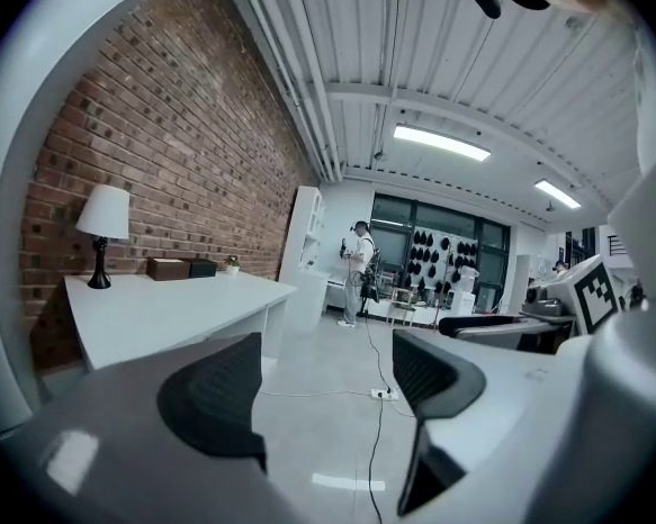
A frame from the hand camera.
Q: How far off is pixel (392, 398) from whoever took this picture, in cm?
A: Pixel (392, 398) sits about 109.1cm away.
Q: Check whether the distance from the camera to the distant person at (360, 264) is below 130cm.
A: No.
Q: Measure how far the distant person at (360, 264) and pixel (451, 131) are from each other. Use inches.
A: Roughly 90.9in.
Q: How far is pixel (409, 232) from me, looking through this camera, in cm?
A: Approximately 342.4cm.
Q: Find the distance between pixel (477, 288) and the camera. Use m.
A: Maybe 3.178m.
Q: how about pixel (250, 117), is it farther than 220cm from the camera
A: No.
